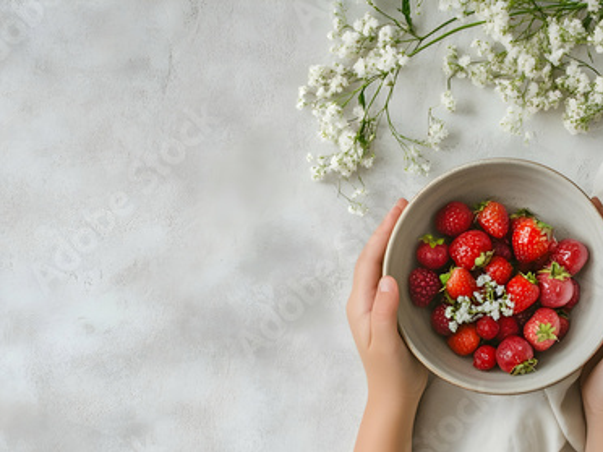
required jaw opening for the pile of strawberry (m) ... 0.120
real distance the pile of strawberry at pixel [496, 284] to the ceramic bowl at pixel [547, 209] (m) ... 0.069
